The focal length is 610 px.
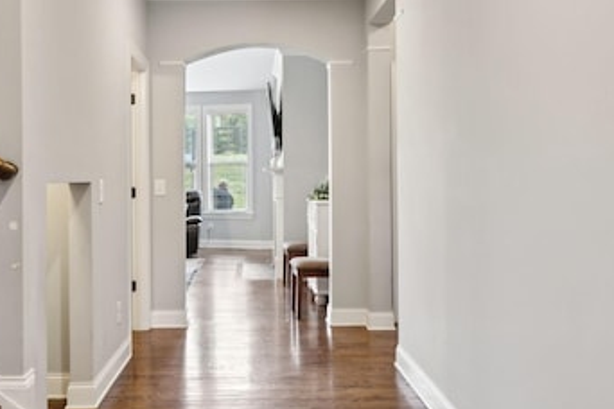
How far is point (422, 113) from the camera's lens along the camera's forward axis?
126 inches

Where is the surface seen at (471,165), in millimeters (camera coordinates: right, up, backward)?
(660, 160, -2515)

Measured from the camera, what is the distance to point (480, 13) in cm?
237

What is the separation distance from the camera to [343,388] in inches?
134

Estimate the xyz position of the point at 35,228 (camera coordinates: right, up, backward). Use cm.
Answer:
(-101, -9, -218)

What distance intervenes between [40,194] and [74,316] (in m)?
0.94

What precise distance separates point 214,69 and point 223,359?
6.04 metres

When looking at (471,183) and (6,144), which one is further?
(471,183)

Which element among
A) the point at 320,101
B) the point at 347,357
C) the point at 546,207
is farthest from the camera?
the point at 320,101

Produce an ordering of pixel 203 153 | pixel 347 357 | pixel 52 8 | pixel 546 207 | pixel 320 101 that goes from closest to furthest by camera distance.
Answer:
pixel 546 207 < pixel 52 8 < pixel 347 357 < pixel 320 101 < pixel 203 153

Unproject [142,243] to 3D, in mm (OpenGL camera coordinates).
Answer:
(-1255, -291, -4531)

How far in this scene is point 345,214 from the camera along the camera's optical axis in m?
4.77

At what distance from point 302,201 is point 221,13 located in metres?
3.37

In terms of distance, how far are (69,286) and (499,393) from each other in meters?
2.08

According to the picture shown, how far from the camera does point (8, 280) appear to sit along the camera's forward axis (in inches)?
81.5

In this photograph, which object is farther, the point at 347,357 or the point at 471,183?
the point at 347,357

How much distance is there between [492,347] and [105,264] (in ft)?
6.57

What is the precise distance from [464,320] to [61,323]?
2041mm

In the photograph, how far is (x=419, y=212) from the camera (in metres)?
3.31

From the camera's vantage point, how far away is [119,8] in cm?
362

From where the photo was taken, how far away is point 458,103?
8.68 ft

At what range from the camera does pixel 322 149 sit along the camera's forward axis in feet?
24.9

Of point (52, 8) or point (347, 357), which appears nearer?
point (52, 8)
